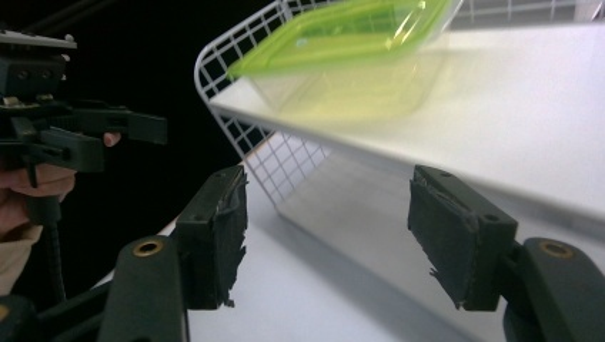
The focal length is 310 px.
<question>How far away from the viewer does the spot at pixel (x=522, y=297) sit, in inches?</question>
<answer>It's 2.5 inches away.</answer>
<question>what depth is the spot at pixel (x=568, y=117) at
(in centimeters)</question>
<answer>Looks like 15.2 centimeters.</answer>
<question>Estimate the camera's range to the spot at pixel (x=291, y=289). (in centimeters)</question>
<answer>37.5 centimeters.</answer>
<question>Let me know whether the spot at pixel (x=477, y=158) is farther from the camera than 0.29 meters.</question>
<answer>no</answer>
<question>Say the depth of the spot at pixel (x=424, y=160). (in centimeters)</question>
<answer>Depth: 16.6 centimeters.</answer>
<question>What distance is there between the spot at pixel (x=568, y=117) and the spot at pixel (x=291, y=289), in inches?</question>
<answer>Approximately 12.4 inches.</answer>
